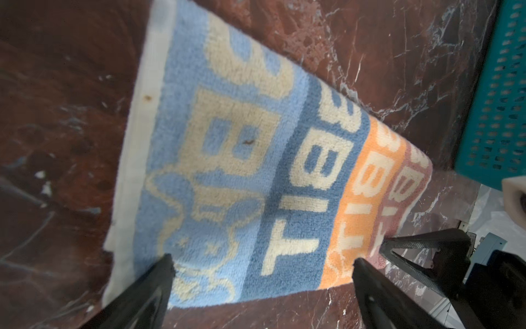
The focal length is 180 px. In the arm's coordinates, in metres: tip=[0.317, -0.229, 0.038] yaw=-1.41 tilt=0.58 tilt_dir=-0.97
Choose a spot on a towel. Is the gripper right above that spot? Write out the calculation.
Towel: pixel (267, 183)
Where the gripper would land: (245, 250)
Offset right in the picture ≈ 0.015 m
Offset up in the picture ≈ 0.036 m
Picture right, in the arm's axes = (cos(yaw), sin(yaw)) = (cos(-1.41), sin(-1.41)) = (0.160, -0.987)
Picture up, in the arm's axes = (-sin(yaw), cos(yaw)) = (0.987, 0.160)
Move = offset right × picture right + offset up × picture up = 0.015 × (0.160, -0.987) + 0.036 × (0.987, 0.160) = (0.038, -0.009) m
Target = tip + move = (0.317, -0.229) + (0.038, -0.009) = (0.355, -0.238) m
Length of the move = √(0.038² + (-0.009)²) = 0.039 m
Lined up (within 0.02 m)? 0.039 ≥ 0.02, so no
